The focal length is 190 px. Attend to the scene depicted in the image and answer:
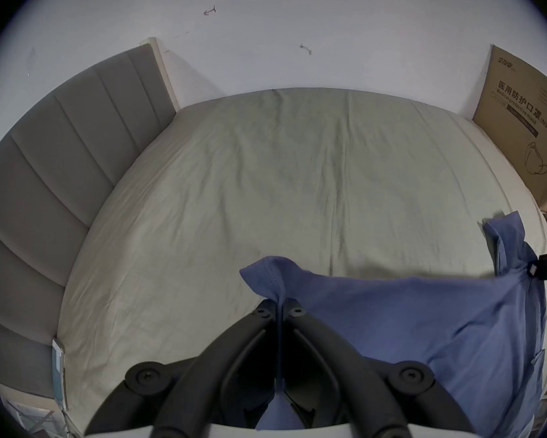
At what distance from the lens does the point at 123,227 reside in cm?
30.5

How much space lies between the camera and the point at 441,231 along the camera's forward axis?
0.22 m

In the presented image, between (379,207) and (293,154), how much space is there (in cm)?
18.8

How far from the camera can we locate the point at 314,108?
483 millimetres

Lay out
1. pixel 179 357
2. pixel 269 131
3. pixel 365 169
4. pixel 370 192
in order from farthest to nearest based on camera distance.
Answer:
pixel 269 131
pixel 365 169
pixel 370 192
pixel 179 357

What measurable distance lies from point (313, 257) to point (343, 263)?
0.04 m

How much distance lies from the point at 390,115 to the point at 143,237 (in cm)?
69.2

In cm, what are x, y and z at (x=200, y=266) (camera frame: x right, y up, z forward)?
(-10.0, -6.3, 23.8)

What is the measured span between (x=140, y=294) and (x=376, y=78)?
96.7cm

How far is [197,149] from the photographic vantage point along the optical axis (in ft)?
1.37

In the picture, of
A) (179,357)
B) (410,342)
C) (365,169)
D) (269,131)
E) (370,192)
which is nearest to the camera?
(410,342)

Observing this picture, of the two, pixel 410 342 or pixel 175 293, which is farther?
pixel 175 293

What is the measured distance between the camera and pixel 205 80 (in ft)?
2.02

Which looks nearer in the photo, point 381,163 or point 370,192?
point 370,192

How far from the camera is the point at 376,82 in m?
0.56

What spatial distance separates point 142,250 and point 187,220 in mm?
96

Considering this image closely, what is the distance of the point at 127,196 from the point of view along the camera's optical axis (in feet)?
1.20

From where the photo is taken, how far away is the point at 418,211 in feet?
0.80

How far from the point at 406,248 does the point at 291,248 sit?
0.16m

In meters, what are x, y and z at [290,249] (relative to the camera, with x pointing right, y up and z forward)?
(0.022, -0.039, 0.237)

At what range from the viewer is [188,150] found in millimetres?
425

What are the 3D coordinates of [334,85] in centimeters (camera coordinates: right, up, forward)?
(24.1, 53.7, 60.6)
